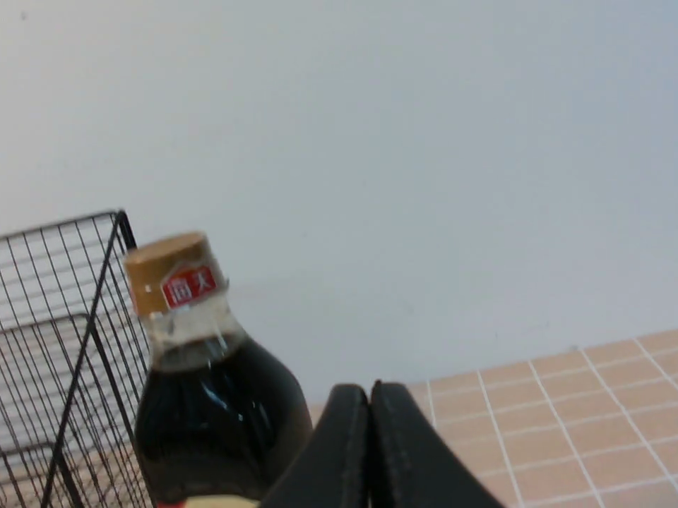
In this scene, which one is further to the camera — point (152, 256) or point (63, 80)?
point (63, 80)

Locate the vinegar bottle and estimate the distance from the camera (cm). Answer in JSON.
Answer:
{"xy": [215, 395], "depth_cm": 24.1}

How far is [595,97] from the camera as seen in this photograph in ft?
1.75

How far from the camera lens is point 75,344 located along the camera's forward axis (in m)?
0.62

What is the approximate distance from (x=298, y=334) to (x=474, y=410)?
0.18 meters

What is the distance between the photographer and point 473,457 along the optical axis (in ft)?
1.60

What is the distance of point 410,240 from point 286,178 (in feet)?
0.41

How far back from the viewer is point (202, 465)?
0.802ft

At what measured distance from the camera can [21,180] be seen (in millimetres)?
578

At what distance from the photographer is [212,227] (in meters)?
0.58

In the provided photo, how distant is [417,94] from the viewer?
0.54m

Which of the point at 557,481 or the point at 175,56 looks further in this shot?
the point at 175,56

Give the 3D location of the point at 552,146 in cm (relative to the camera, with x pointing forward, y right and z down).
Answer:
(54.9, 18.3, -9.2)

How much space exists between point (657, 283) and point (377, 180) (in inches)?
10.69

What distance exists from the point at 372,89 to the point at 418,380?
28.0cm

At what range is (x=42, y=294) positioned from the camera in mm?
609

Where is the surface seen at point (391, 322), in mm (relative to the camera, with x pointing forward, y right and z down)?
(606, 50, 66)

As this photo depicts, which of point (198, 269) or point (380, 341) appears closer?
point (198, 269)
